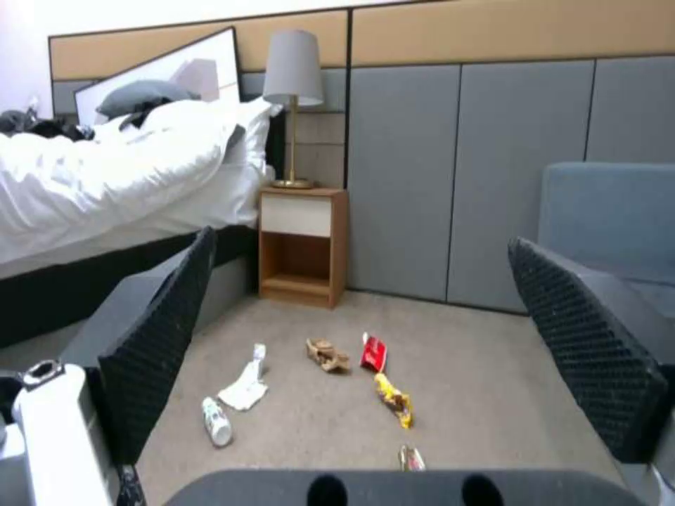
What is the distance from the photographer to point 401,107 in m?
1.701

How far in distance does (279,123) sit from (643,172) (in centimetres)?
159.7

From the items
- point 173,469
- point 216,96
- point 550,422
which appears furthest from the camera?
point 216,96

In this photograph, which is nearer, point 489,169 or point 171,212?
point 171,212

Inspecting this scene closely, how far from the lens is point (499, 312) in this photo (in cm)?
170.2

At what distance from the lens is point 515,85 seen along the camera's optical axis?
5.106ft

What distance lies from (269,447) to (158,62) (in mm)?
1856

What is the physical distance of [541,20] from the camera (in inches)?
59.01

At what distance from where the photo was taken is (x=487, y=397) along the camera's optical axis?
1057 mm

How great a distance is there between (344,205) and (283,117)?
0.505 m

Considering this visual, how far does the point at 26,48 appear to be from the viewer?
7.795ft

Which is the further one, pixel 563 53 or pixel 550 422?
pixel 563 53

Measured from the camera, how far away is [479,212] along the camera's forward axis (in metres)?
1.664

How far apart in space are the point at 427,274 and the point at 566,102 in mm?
844

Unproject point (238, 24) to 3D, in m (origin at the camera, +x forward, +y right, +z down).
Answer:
(1.866, -0.547, -0.947)

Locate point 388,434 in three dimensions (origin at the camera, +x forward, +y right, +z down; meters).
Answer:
(0.891, 0.127, 0.347)

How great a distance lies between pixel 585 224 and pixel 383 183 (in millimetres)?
878

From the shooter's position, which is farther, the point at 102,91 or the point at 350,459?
the point at 102,91

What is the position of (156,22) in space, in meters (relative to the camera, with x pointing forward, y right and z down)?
(2.058, -1.103, -1.056)

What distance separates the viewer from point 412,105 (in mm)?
1687

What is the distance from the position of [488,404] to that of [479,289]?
2.482 ft

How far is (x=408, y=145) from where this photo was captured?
1712mm

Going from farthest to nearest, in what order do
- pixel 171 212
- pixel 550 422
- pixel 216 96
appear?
pixel 216 96, pixel 171 212, pixel 550 422
